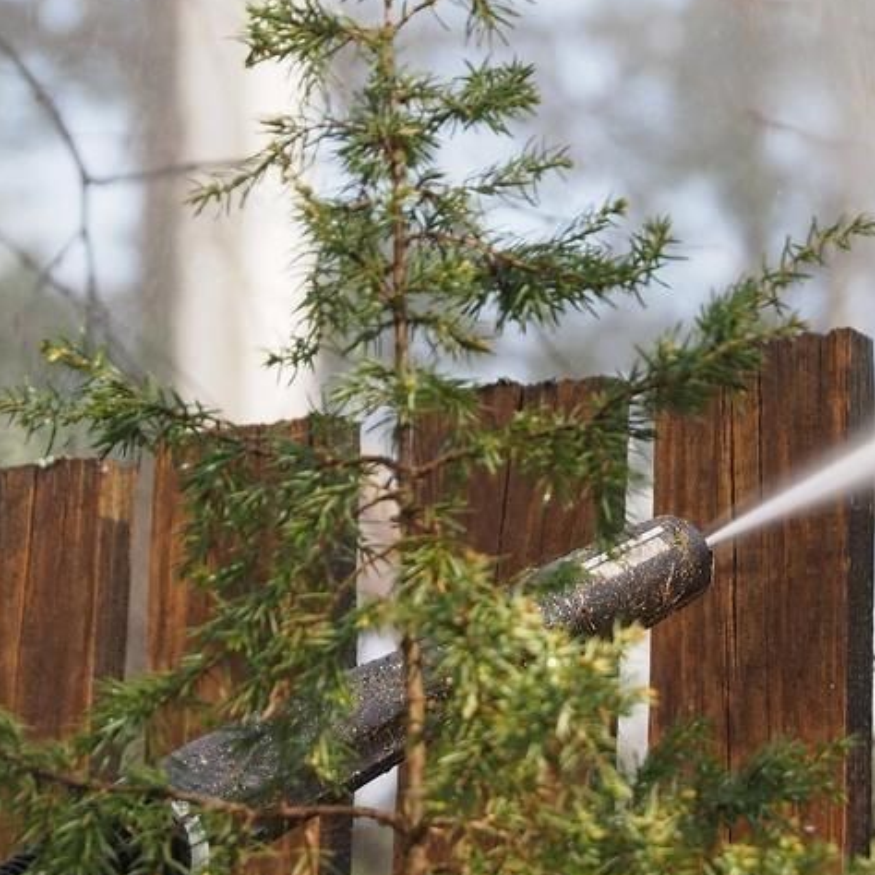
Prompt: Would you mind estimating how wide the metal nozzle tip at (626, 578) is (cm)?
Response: ~4 centimetres

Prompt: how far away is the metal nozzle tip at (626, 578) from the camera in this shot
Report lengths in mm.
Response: ~1694 millimetres

